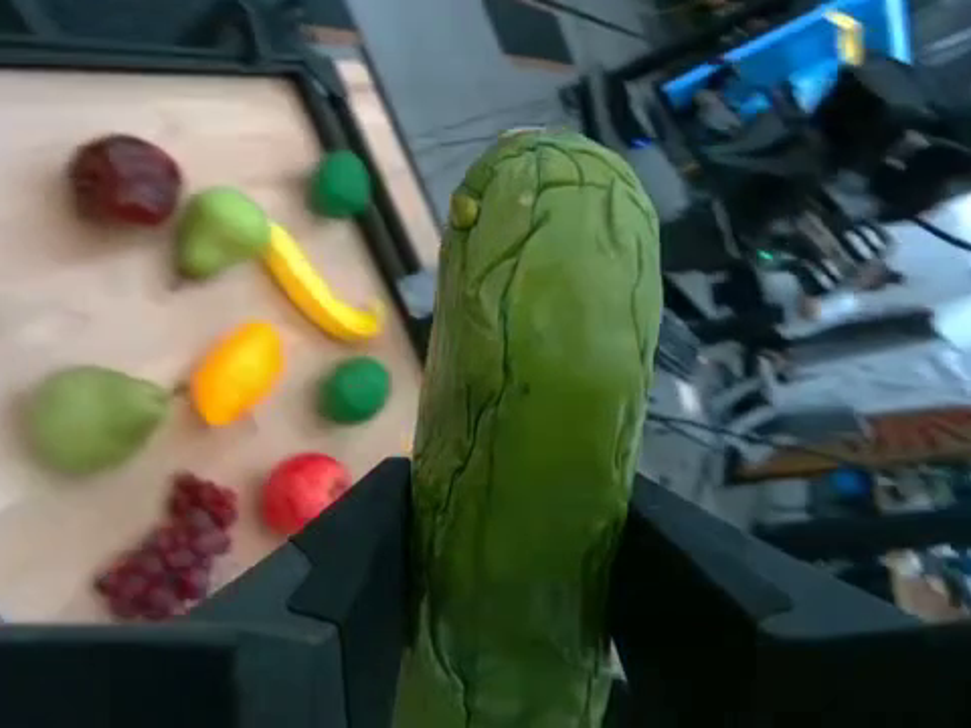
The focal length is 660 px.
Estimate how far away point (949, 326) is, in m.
4.608
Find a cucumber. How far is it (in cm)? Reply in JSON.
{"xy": [539, 373], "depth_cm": 7.7}
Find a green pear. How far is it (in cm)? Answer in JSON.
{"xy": [98, 411], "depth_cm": 42.4}
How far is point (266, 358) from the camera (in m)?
0.575
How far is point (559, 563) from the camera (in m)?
0.082
